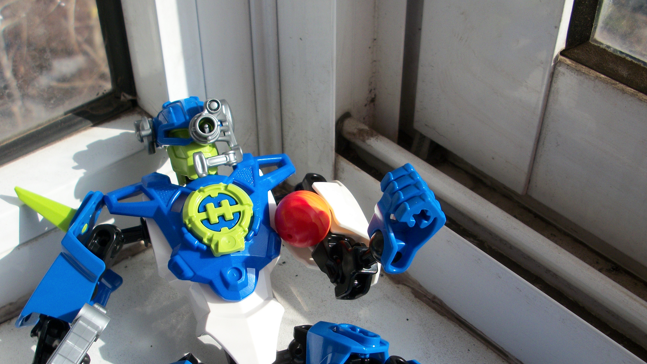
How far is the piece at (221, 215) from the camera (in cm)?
22.5
